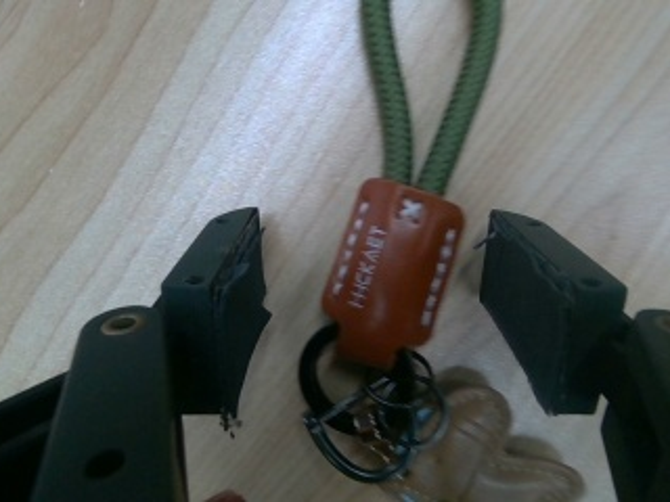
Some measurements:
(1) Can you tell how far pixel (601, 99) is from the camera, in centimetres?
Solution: About 11.1 cm.
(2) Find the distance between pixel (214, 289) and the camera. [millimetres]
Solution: About 72 mm.
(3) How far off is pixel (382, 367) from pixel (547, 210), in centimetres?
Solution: About 5.6 cm.
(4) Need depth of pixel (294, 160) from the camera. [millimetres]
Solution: About 111 mm.
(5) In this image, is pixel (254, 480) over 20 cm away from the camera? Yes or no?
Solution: No.
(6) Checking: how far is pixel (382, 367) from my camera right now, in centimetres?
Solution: About 10.5 cm.
